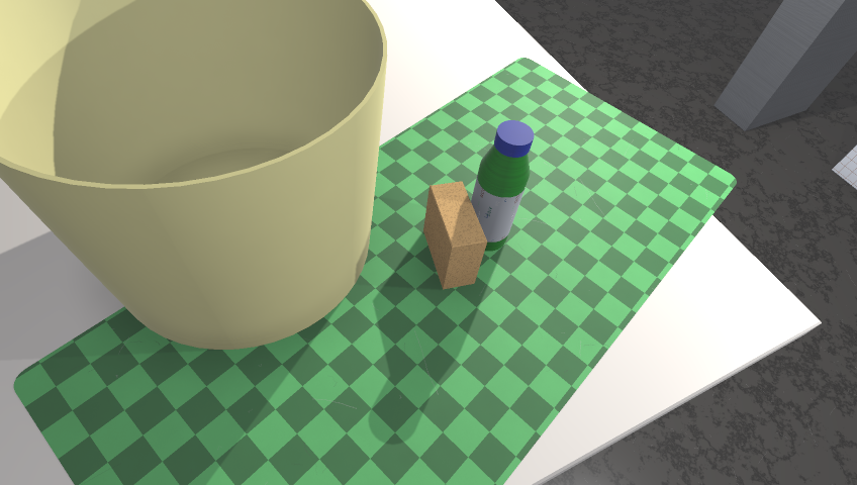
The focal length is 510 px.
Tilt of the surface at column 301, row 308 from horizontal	86 degrees
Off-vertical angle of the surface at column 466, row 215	90 degrees
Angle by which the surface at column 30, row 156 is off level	87 degrees
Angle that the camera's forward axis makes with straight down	37 degrees
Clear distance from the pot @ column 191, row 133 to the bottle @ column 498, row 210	9cm
